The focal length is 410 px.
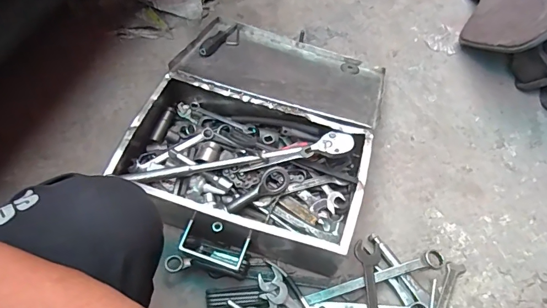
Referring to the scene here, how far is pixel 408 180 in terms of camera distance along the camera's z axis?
792 mm

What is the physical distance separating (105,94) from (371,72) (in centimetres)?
58.9

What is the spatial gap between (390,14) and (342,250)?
0.717 m

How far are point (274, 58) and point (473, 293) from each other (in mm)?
591

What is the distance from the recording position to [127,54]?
3.093 feet

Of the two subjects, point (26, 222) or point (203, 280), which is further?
point (203, 280)

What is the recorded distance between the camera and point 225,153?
0.736m

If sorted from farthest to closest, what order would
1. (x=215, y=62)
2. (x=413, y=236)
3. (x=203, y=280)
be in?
1. (x=215, y=62)
2. (x=413, y=236)
3. (x=203, y=280)

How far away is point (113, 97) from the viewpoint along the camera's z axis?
0.866 metres

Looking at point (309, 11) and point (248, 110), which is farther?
point (309, 11)

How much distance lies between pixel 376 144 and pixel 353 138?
135 mm

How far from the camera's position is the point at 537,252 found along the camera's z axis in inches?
28.15

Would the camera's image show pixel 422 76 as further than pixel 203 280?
Yes

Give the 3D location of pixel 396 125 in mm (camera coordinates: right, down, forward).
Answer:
(259, -60, 855)

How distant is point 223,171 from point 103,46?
488mm

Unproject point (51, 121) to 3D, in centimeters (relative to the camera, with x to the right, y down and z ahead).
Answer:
(-45.9, -6.8, 83.7)

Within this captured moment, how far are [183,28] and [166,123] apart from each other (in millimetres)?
313

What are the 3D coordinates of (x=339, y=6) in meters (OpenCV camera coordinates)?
(0.172, -0.381, 1.050)

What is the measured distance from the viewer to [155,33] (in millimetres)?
968

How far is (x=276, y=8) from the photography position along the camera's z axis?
3.430ft

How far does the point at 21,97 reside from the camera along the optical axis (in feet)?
2.374

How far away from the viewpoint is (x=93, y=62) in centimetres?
92.9

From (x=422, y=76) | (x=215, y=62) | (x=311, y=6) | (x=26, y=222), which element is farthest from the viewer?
(x=311, y=6)
